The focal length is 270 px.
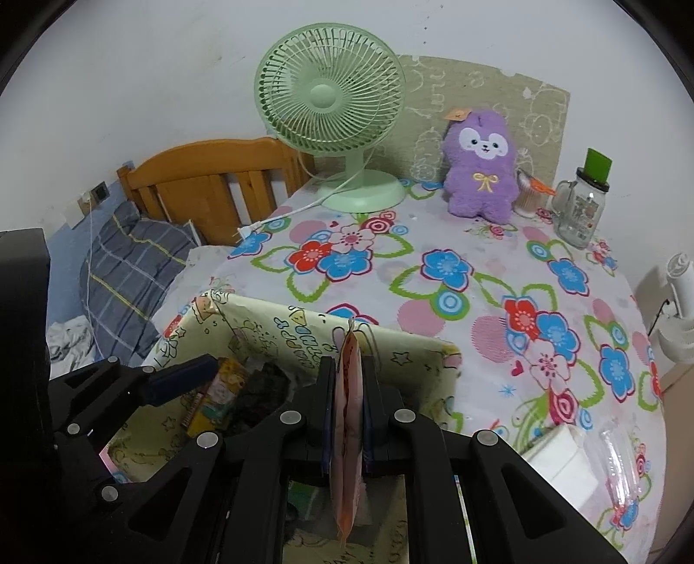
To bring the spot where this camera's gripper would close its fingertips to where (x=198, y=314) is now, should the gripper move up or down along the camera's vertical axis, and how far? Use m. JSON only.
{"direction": "up", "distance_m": 0.023}

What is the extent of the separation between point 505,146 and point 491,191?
10.0cm

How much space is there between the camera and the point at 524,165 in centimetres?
42.1

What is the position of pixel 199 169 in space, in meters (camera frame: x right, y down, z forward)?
(-0.445, -0.392, 0.662)

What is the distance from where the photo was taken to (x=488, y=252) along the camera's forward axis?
1.174ft

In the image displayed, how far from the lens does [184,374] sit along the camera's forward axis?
0.124 m

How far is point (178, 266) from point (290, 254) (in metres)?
0.578

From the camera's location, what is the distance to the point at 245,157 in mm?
598

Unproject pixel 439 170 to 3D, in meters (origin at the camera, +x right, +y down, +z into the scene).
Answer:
(0.207, -0.279, 0.514)

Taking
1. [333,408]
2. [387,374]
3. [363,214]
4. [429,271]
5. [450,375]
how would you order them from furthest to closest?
[363,214], [429,271], [387,374], [450,375], [333,408]

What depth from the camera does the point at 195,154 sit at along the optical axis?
62.5 cm

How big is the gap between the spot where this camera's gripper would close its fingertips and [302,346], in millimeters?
75

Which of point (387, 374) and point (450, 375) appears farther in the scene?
point (387, 374)

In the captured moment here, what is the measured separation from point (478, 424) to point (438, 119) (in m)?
0.535

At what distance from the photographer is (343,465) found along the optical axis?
90mm

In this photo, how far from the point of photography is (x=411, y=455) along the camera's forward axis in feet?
0.215

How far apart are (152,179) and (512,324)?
3.819ft

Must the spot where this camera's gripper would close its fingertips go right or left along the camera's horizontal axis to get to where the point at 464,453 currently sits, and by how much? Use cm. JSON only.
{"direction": "right", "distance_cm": 3.5}

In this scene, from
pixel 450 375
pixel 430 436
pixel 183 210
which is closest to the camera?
pixel 430 436

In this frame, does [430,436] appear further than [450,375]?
No

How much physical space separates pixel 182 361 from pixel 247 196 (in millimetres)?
651

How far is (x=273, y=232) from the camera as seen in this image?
434 millimetres

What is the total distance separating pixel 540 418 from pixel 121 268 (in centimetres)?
108.0

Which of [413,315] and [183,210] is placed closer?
[413,315]

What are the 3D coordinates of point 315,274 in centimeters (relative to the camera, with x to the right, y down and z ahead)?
(-3.9, -3.1, 35.2)

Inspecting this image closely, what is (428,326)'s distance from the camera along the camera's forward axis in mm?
280

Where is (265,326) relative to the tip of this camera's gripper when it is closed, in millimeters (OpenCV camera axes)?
(-61, -15, 67)
